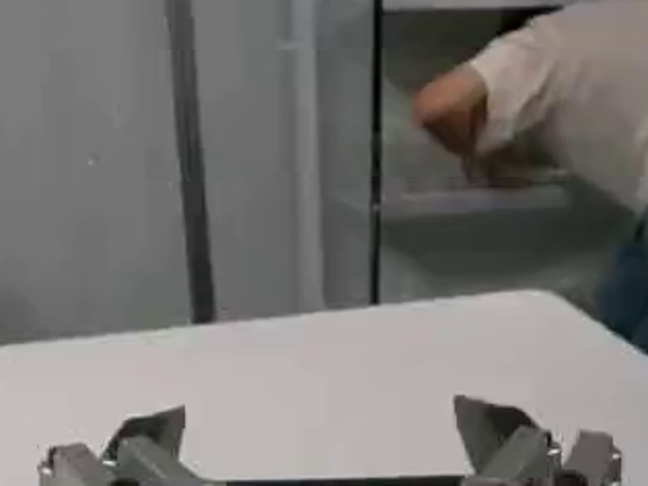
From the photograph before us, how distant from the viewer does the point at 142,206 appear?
182.5 centimetres

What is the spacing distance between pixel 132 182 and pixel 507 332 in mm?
1398

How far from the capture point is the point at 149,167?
1.801m

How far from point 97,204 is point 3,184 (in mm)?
238

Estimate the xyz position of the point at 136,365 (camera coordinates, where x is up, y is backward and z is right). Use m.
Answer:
(-0.099, -0.545, -0.152)

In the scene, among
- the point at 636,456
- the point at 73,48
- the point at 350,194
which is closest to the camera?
the point at 636,456

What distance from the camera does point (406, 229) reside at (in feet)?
5.638

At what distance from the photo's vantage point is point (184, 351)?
1.867ft

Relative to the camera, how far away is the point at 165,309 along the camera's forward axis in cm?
191.7

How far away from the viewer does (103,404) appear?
1.596 feet

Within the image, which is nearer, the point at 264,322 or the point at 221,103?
the point at 264,322

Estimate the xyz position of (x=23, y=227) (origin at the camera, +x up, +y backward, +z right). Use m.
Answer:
(0.040, -1.772, -0.791)

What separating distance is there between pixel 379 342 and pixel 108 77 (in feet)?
4.521

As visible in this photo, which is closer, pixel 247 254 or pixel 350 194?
pixel 350 194

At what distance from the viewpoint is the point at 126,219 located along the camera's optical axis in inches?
71.87

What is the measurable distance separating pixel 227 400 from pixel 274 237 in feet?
4.707

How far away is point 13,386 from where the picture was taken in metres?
0.513

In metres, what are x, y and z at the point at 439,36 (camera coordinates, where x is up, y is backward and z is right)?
(0.494, -1.666, 0.275)

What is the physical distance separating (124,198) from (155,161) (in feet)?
0.423

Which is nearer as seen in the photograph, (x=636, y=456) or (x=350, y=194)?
(x=636, y=456)

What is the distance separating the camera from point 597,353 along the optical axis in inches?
22.09

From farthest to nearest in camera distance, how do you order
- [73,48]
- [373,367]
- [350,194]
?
[73,48], [350,194], [373,367]

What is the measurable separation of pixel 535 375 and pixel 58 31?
1.532 meters
